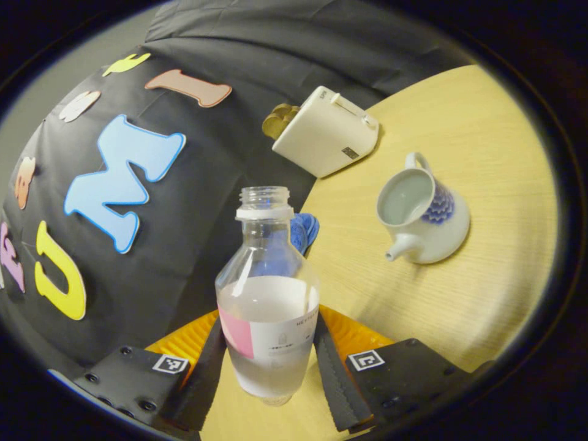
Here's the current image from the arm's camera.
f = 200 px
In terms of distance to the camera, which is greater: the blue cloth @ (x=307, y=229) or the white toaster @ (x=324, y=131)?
blue cloth
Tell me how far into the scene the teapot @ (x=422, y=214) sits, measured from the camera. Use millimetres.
119
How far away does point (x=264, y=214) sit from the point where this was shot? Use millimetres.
95
